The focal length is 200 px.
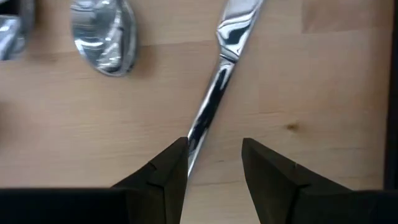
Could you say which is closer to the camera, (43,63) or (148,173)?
(148,173)

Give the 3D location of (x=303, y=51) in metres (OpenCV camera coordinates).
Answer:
(0.065, -0.037, 0.123)

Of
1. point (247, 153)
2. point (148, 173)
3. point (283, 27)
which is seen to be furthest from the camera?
point (283, 27)

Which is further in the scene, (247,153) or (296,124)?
(296,124)

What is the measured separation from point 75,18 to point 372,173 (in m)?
0.21

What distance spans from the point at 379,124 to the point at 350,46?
0.05m

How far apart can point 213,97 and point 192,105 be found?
0.046 feet

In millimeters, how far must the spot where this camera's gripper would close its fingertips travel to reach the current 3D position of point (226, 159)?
31

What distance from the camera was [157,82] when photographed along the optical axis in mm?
131

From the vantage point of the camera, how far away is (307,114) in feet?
0.42

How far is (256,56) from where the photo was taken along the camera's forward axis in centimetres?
12.6

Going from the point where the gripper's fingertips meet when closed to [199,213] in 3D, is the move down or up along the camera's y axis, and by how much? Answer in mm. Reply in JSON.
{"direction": "down", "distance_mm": 52}

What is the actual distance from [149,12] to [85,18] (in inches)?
1.45

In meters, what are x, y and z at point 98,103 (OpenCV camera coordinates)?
(-0.066, -0.006, 0.136)

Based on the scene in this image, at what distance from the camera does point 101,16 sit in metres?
0.11

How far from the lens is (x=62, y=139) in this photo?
0.461ft

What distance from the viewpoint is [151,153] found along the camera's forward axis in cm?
13.8

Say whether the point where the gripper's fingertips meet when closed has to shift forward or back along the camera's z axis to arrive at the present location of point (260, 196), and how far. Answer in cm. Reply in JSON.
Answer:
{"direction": "back", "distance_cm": 2.6}

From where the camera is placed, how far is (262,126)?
13.1 centimetres

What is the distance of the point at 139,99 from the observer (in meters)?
0.13

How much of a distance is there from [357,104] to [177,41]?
119mm

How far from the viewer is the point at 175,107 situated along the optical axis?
13.3 cm

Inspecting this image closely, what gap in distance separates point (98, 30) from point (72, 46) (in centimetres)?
3.2

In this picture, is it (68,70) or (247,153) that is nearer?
(247,153)

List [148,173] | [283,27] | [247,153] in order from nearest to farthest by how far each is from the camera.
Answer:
[148,173], [247,153], [283,27]

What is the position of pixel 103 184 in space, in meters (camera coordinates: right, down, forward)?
(-0.067, 0.051, 0.144)

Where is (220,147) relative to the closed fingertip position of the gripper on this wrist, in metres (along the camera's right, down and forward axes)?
(0.005, 0.004, 0.026)
